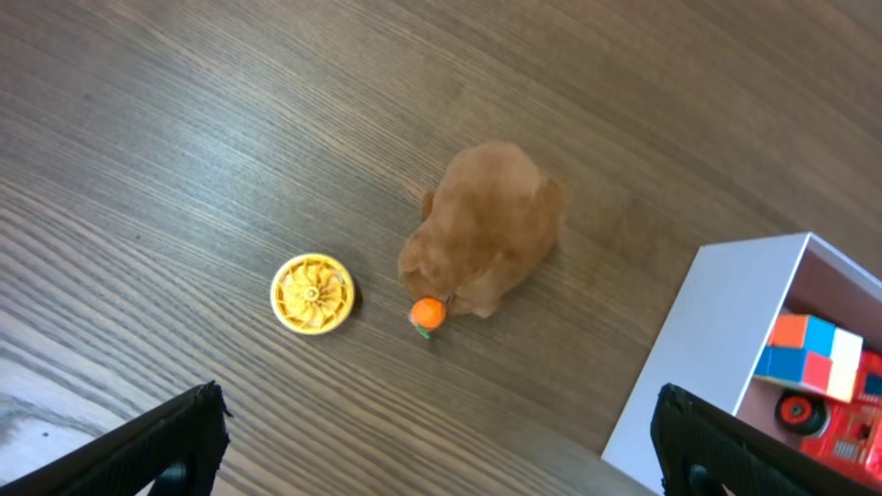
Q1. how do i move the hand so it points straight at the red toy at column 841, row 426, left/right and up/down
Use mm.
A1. About 295 mm to the right and 189 mm down.

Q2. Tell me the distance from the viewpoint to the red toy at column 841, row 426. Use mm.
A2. Looks like 327 mm.

